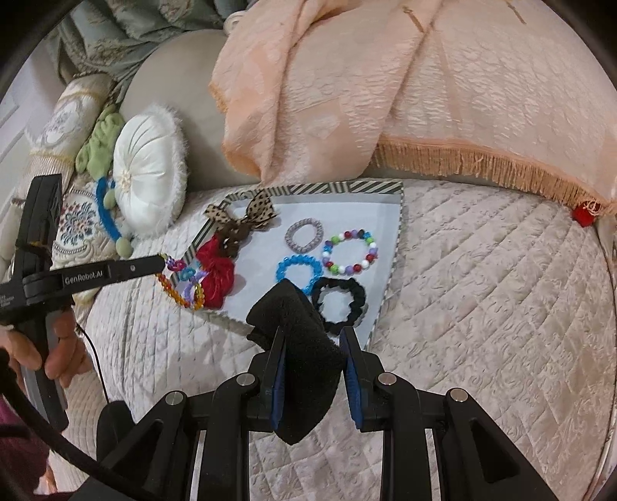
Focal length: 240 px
Input: How far back from the lens is the spot at pixel [418, 279]?
Output: 0.240m.
Input: Who's closer to the camera, the spot at pixel [123, 301] or the spot at pixel [481, 132]?
Output: The spot at pixel [481, 132].
Input: What's the distance to the spot at pixel [461, 367] from the camera position?
Output: 0.173m.
Input: Estimate how far the spot at pixel [461, 367] lies from the spot at pixel [123, 301] in the physical scene.
Output: 0.643m.
